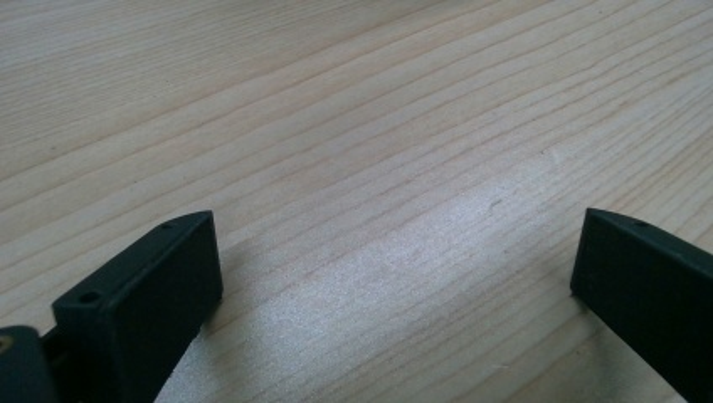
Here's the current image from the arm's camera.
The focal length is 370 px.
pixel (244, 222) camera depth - 3.7 in
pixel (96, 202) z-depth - 3.8 in
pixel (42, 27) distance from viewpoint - 5.1 in
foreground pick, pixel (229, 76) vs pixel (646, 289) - pixel (646, 289)
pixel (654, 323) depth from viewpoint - 2.5 in
